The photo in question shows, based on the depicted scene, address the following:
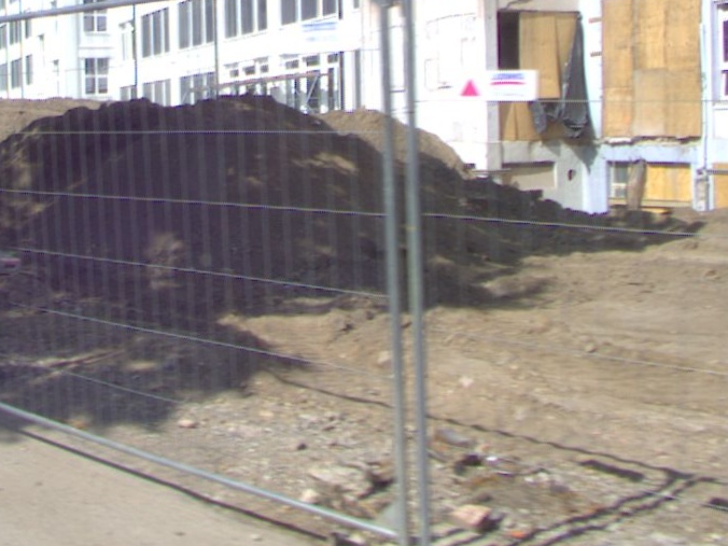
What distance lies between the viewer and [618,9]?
32083 mm

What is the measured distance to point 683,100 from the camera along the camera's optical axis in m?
30.5

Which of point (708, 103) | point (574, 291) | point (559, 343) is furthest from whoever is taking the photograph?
point (708, 103)

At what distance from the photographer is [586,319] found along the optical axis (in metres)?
8.83

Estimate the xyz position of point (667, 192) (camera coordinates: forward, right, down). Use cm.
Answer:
(3155, 810, -223)

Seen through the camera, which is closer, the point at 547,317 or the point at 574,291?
the point at 547,317

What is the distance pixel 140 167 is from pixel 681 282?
5905 millimetres

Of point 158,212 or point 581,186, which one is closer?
point 158,212

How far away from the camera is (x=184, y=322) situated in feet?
25.3

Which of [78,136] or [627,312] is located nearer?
[627,312]

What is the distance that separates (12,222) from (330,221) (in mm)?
4226

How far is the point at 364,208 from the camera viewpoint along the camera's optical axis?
482 inches

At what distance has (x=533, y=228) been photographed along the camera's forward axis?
53.1ft

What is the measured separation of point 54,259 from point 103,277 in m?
1.00

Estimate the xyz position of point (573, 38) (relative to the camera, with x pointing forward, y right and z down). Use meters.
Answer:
(33.37, 6.15, -6.86)

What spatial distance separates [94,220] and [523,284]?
4.70 meters

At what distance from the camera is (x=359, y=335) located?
26.4 feet

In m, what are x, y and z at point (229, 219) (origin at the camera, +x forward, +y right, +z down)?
(11.53, -1.46, -0.55)

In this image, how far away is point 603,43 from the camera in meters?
32.8

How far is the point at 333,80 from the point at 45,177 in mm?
32203

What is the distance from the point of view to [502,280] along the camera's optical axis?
10.9 metres

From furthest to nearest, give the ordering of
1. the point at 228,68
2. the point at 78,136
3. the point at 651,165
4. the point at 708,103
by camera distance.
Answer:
1. the point at 228,68
2. the point at 651,165
3. the point at 708,103
4. the point at 78,136

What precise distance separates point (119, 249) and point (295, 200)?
206cm
